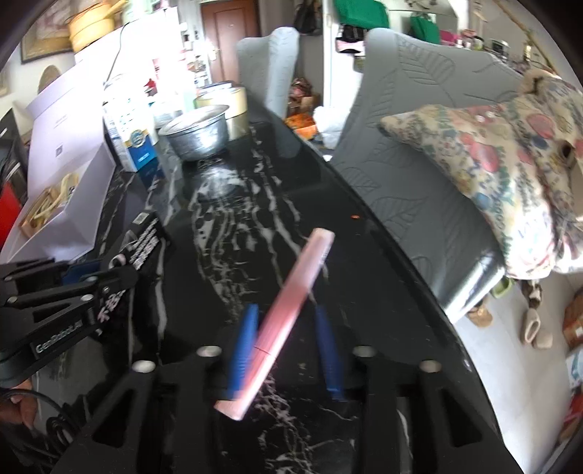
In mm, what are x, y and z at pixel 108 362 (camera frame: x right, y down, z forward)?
(-128, 82, 108)

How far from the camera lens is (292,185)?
0.21 metres

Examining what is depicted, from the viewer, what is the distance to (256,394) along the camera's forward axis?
0.336 feet

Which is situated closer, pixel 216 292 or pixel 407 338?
pixel 407 338

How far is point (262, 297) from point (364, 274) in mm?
71

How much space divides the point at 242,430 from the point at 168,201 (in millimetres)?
217

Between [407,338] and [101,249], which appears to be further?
[101,249]

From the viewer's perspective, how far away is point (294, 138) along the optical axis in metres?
0.29

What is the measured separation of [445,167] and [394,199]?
14.1 centimetres

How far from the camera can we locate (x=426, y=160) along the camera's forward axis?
0.857 ft

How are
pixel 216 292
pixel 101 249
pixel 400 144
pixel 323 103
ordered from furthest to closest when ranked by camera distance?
pixel 323 103
pixel 400 144
pixel 101 249
pixel 216 292

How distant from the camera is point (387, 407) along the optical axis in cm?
4.4

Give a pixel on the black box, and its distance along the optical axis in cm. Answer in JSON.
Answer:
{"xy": [144, 237], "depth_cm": 15.8}

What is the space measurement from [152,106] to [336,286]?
50.4 cm

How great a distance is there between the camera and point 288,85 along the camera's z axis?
475 mm

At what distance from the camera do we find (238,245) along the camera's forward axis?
0.554 feet

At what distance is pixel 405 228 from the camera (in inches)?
11.93

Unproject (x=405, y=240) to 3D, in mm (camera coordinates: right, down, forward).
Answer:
(177, -13, 302)

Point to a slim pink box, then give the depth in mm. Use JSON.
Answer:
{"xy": [288, 310], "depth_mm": 124}
